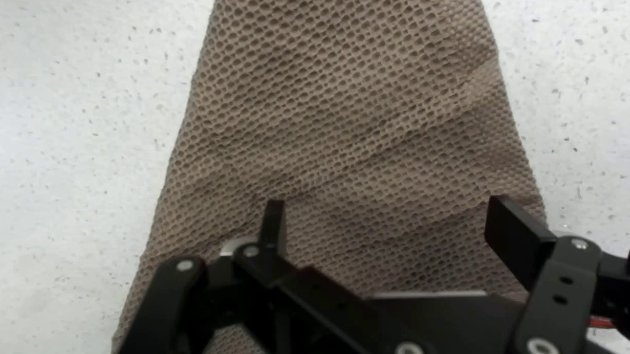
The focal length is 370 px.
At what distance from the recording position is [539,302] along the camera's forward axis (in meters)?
0.08

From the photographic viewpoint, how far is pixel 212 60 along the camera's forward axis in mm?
191

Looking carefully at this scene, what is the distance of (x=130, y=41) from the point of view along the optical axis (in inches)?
8.61

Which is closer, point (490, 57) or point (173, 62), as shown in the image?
point (490, 57)

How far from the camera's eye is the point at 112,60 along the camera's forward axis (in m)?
0.22

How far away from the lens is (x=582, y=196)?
19.3 centimetres

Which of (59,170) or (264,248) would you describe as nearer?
(264,248)

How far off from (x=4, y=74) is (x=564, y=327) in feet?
1.04

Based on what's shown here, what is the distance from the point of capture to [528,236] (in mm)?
125

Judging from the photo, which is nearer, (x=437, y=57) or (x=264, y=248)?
(x=264, y=248)

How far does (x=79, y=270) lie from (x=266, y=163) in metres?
0.17

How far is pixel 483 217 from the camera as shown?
0.653 feet

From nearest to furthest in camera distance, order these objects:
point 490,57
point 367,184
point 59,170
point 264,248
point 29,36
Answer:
point 264,248 → point 490,57 → point 367,184 → point 29,36 → point 59,170

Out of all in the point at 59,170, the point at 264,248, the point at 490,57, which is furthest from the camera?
the point at 59,170

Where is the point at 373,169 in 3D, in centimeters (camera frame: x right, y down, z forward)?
(3.1, -0.4, 20.1)

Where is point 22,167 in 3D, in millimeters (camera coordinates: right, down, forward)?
(-202, -7, 258)

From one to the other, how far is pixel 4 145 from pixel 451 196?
0.29 metres

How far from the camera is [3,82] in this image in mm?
243

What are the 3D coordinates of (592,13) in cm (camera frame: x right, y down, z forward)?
(12.8, -7.6, 17.1)

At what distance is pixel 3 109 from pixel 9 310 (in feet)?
0.53

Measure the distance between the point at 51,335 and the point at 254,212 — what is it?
21.5 cm

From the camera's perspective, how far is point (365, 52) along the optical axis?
18.8cm

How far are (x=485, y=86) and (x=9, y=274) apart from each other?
0.35 metres
